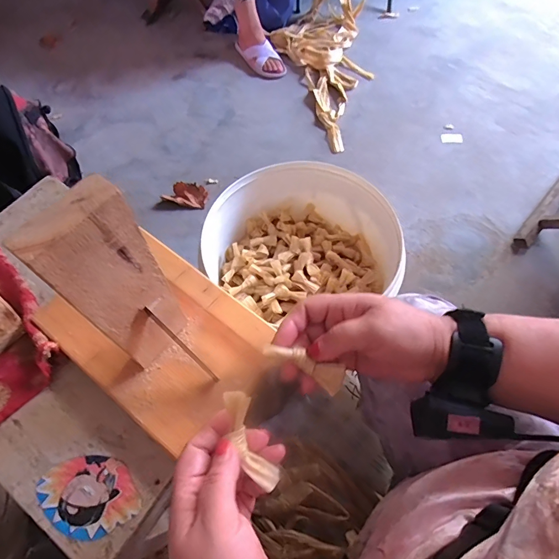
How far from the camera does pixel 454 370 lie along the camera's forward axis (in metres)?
0.296

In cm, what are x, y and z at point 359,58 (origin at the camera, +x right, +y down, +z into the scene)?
(25.7, -70.4, 123.2)

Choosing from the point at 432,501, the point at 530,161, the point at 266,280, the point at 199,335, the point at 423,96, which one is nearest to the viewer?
the point at 432,501

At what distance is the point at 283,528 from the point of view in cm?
64.3

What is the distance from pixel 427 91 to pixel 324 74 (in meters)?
0.318

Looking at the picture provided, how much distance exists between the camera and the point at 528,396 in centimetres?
29.6

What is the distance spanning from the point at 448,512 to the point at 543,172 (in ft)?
3.442

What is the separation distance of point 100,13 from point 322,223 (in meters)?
1.286

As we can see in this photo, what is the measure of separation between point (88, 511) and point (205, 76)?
48.22 inches

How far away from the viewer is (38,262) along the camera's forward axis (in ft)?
0.611

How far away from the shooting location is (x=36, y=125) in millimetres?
598

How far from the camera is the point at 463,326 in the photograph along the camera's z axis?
29.7 centimetres

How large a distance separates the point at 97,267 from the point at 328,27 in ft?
4.612

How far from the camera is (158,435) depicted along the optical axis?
1.059 ft

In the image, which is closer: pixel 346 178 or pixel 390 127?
pixel 346 178

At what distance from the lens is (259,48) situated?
122.0 centimetres

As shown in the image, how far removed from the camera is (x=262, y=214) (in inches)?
26.44

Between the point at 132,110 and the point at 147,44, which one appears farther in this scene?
the point at 147,44

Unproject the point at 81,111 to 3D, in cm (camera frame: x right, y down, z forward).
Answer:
(-60.1, -51.0, 117.0)

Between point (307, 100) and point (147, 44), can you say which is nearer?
point (307, 100)

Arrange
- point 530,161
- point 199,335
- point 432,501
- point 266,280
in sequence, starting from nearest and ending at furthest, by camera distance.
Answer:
point 432,501
point 199,335
point 266,280
point 530,161

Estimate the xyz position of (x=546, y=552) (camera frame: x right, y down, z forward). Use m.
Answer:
(0.129, 0.132, 0.186)
